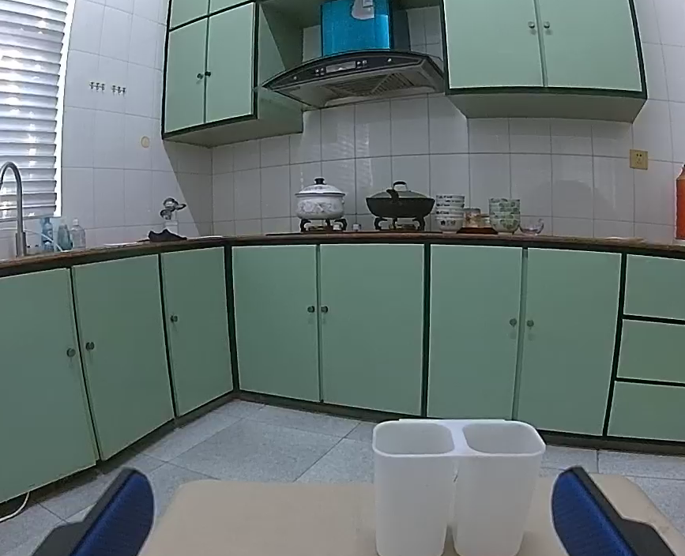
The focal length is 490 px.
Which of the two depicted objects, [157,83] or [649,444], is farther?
[157,83]

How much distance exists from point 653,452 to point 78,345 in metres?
2.12

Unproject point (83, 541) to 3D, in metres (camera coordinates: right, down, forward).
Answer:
(-0.053, 0.051, 0.077)

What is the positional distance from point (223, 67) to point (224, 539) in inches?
91.92

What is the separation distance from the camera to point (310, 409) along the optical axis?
2.17 meters

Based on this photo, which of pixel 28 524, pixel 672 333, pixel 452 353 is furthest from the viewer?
pixel 452 353

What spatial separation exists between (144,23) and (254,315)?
1.76 metres

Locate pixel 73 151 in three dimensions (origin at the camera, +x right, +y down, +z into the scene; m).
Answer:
(-1.257, -0.632, 1.993)

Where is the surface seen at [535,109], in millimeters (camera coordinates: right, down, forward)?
(834, -763, 1936)

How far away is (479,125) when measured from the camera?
2218mm

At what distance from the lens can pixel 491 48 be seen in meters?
1.72

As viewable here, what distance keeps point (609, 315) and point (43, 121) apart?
2.46 m

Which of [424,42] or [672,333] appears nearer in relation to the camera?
[672,333]

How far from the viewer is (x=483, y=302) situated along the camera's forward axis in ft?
5.74

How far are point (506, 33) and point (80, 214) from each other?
2.01m

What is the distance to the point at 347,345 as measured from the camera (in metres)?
2.02

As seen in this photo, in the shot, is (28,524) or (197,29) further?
(197,29)

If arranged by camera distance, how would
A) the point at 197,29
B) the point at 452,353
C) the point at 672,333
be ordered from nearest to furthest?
1. the point at 672,333
2. the point at 452,353
3. the point at 197,29

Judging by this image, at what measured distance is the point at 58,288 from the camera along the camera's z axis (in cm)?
137.3

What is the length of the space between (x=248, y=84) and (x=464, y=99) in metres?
1.03

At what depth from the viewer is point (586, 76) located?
157.2 cm

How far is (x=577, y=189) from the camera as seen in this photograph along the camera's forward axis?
2045 millimetres

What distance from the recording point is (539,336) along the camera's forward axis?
65.62 inches
